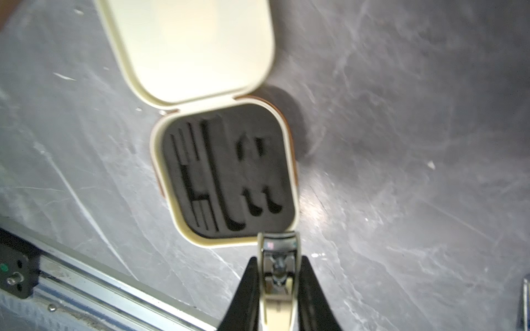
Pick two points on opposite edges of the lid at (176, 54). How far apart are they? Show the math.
Real span: about 12.2 cm
Edge pixels: (115, 54), (273, 54)
Span in pixels = 273 - 115 = 158 px
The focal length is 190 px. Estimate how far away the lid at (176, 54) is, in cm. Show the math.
Distance = focal length * real span / span in pixels = 190 * 12.2 / 158 = 14.7 cm
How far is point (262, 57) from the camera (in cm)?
13.1
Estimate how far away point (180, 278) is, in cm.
19.5
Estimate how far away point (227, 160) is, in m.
0.144
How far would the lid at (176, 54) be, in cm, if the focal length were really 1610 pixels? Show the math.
Distance = focal length * real span / span in pixels = 1610 * 12.2 / 158 = 124.3 cm
